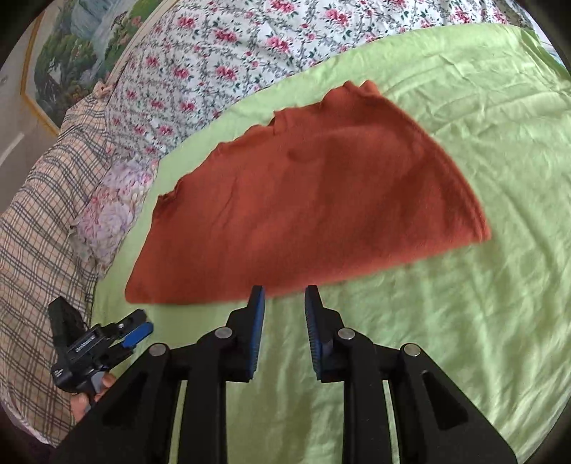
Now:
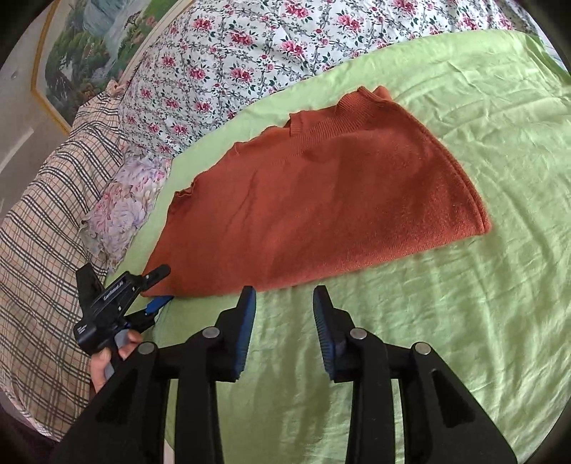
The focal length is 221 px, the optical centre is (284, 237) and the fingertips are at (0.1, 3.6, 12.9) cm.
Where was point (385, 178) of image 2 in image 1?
[374, 178]
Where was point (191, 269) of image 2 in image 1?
[177, 276]
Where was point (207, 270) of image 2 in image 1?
[193, 276]
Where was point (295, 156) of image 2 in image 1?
[279, 155]
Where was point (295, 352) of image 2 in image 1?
[276, 366]
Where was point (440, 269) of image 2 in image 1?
[433, 281]
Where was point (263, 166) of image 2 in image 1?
[247, 167]
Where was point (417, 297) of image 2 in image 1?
[405, 312]
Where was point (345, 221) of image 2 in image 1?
[331, 224]
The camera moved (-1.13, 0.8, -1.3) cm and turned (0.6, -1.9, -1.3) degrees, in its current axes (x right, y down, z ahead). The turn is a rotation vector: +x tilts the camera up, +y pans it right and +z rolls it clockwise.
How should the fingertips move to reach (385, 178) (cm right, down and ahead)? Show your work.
In image 1: (374, 178)
Lens distortion: too large to triangulate
Estimated depth ≈ 18.1 cm
Right of the camera ≈ 9.2 cm
Down from the camera ≈ -5.4 cm
From the fingertips = (right, down, depth) - fingertips = (9.2, -5.4, 18.1) - (0.1, 3.6, 12.9) = (9.1, -9.0, 5.2) cm
Between the fingers? no
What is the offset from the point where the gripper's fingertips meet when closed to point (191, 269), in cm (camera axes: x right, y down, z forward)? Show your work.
In image 1: (177, 276)
Lens distortion: small
Without the rotation = (177, 276) rotated by (-0.6, 1.9, 1.3) degrees = (185, 275)
Parallax in x = 185 - 191 = -6 px, too small to triangulate
Estimated depth ≈ 29.2 cm
Right of the camera ≈ -13.3 cm
Down from the camera ≈ 4.6 cm
From the fingertips = (right, down, depth) - fingertips = (-13.3, 4.6, 29.2) - (0.1, 3.6, 12.9) = (-13.4, 1.0, 16.3) cm
Between the fingers? no
